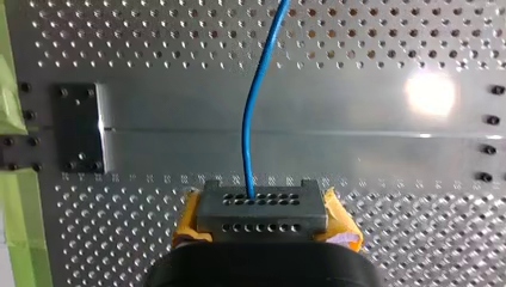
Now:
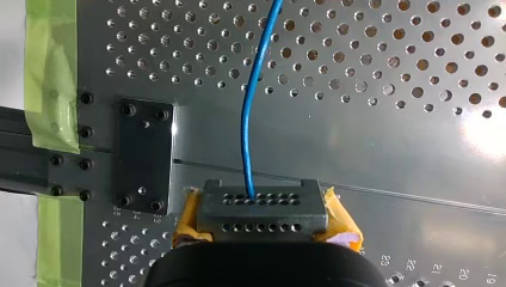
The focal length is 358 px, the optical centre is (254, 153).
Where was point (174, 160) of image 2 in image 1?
[105, 129]
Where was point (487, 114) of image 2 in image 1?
[323, 63]
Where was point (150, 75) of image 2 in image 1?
[73, 63]
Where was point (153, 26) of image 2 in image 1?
[70, 24]
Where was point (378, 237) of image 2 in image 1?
[265, 164]
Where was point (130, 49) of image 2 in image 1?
[55, 44]
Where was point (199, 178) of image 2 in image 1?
[129, 141]
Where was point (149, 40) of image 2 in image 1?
[69, 35]
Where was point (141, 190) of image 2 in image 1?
[81, 156]
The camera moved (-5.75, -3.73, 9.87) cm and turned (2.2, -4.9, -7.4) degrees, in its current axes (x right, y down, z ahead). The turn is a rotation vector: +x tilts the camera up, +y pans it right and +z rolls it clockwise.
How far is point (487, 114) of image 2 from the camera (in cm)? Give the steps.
In image 1: (323, 63)
Lens distortion: small
Without the rotation = (323, 63) rotated by (-2.2, 4.9, 7.4) degrees = (365, 87)
Shift in x = 365 - 487 = -122 px
Pixels from centre = 365 - 254 = 111 px
Depth = (focal length * move right - pixels from centre * move ahead) / shift = (358 * (-5.75) - 111 * 9.87) / (-122) = (-2058.5 - 1095.57) / (-122) = -3154.07 / (-122) = 25.9 cm
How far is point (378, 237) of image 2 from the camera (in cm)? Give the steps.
In image 1: (265, 164)
Lens distortion: small
Without the rotation = (265, 164) rotated by (-2.2, 4.9, 7.4) degrees = (293, 181)
Shift in x = 293 - 378 = -85 px
Pixels from centre = 293 - 254 = 39 px
Depth = (focal length * move right - pixels from centre * move ahead) / shift = (358 * (-5.75) - 39 * 9.87) / (-85) = (-2058.5 - 384.93) / (-85) = -2443.43 / (-85) = 28.7 cm
